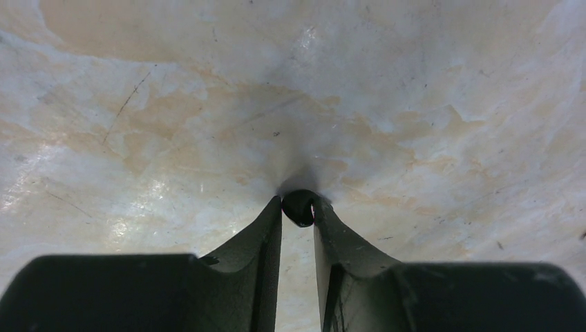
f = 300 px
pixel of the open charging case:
can't see any open charging case
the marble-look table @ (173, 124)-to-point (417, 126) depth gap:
2.7 cm
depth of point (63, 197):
12.2 cm
